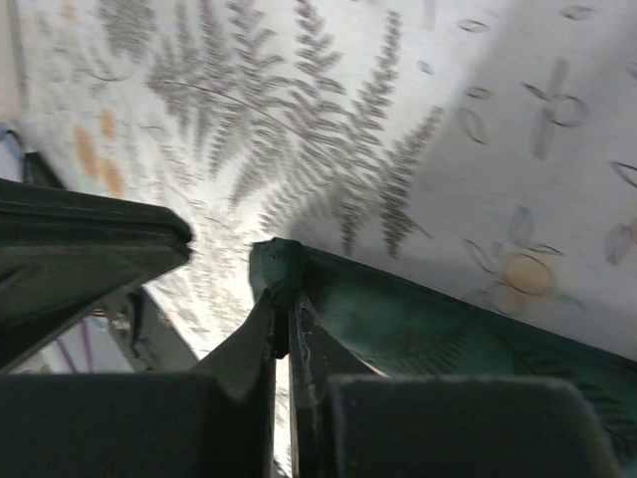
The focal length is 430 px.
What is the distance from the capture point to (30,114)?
360 mm

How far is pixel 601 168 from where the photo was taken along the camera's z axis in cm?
9.8

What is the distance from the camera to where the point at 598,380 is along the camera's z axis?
0.11m

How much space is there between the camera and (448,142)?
119mm

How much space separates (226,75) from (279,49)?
3.3cm

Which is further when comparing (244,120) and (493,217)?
(244,120)

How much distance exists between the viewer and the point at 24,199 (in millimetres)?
93

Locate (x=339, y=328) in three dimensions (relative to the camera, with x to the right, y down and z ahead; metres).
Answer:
(0.007, 0.030, 0.144)

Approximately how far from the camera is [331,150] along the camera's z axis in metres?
0.15

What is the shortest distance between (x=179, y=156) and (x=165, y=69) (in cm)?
4.1

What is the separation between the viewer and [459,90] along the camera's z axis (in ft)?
0.37

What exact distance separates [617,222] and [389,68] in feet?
0.23

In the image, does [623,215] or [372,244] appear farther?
[372,244]

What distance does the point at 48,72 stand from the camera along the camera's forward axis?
0.982 ft

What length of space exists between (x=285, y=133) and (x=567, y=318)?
10.6 centimetres

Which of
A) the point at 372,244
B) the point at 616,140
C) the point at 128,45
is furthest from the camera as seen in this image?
the point at 128,45

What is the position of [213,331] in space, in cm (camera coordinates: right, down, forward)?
(-6.2, 5.5, 25.1)

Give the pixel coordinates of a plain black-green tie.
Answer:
(479, 340)
